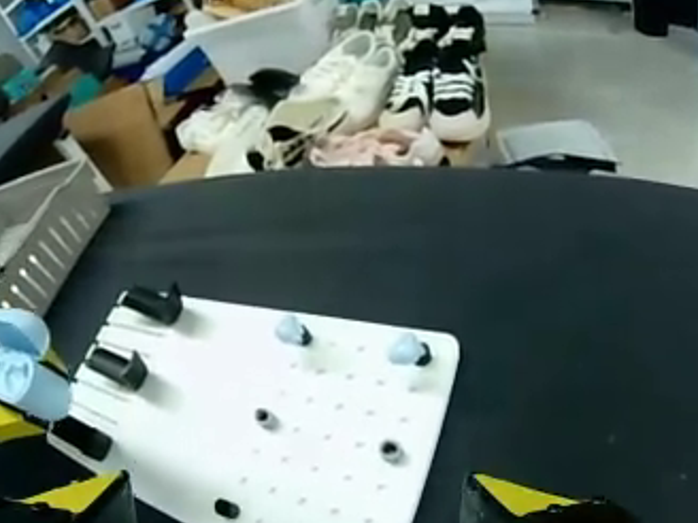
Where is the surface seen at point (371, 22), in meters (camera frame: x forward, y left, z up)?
(1.113, -0.076, 0.661)

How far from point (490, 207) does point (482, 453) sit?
0.190m

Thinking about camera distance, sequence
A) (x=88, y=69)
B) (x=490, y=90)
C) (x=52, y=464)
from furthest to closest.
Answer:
(x=88, y=69) > (x=490, y=90) > (x=52, y=464)

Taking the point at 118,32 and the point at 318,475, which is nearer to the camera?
the point at 318,475

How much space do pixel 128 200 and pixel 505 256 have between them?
445 millimetres

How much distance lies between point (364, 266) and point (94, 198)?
368mm

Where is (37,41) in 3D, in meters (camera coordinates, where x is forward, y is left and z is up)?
(3.439, 3.106, 2.441)

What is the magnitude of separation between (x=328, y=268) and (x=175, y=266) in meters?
0.155

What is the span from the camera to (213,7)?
46.04 inches

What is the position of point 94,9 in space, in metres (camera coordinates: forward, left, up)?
(3.047, 2.124, 2.323)

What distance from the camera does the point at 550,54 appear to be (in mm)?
2013

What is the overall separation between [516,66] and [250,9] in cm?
141.4

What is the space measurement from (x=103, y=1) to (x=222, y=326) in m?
4.032

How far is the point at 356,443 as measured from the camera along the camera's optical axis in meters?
0.236

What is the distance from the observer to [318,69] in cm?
92.7

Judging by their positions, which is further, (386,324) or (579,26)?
(579,26)

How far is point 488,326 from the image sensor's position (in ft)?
0.890

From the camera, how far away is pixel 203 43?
1.129m

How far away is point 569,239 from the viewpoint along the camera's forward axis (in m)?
0.298

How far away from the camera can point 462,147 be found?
0.786m

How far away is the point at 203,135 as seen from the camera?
1.006m

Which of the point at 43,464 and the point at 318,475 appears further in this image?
the point at 43,464

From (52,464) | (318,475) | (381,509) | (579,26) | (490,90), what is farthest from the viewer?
(579,26)
